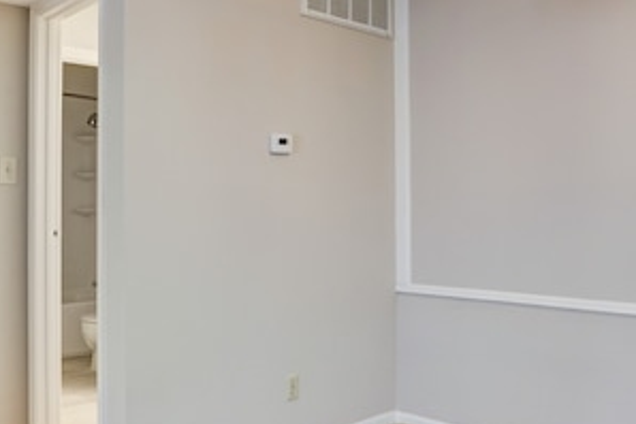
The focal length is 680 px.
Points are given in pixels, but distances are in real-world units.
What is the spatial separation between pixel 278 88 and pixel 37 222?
1.27 m

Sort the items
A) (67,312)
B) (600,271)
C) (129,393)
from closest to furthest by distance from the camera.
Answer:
1. (129,393)
2. (600,271)
3. (67,312)

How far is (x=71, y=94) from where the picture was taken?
5150mm

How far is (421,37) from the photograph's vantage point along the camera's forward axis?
348cm

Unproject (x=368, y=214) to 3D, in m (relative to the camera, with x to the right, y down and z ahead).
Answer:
(0.24, 0.01, 3.41)

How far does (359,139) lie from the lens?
3376 millimetres

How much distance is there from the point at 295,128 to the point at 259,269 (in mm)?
660

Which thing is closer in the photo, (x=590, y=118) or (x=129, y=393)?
(x=129, y=393)

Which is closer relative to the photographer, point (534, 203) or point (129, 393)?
point (129, 393)

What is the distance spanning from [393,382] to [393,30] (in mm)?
1818

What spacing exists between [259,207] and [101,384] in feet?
3.17

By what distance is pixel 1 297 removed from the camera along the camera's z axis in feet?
9.89

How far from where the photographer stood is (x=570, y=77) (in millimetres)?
2991

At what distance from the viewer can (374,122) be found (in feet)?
11.3

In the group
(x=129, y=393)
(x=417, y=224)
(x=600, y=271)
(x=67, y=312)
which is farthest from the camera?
(x=67, y=312)

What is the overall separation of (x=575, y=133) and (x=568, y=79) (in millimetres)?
229

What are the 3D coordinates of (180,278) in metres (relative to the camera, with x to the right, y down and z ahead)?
(-0.54, 0.26, 2.61)

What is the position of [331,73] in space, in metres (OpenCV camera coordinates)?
(0.06, -0.66, 3.23)

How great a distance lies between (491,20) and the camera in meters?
3.22

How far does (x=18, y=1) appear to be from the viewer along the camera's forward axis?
117 inches

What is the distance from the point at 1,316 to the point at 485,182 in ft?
7.68

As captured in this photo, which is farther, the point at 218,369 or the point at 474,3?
the point at 474,3

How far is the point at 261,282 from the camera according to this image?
2.91 meters
